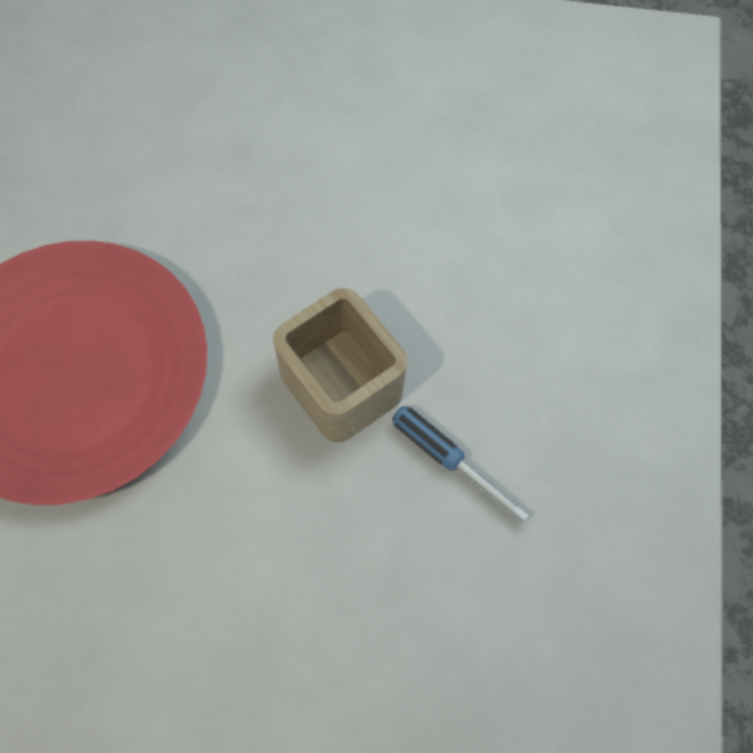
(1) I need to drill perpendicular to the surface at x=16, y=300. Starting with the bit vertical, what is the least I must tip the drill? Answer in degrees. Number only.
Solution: 22
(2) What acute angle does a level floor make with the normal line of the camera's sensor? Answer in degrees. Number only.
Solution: 68
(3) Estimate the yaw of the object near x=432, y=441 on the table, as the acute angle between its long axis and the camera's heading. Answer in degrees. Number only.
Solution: 52
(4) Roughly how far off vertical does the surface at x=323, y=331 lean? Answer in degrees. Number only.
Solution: 0
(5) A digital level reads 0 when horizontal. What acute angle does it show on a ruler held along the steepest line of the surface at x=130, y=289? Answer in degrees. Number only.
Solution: 23
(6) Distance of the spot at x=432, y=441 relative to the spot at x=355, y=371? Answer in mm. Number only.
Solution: 82
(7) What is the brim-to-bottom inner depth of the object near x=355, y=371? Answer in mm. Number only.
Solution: 56
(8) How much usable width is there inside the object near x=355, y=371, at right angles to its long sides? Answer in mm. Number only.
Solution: 55
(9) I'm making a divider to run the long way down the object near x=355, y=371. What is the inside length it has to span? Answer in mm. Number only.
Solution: 64
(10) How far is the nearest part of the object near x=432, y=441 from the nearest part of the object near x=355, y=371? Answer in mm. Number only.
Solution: 6
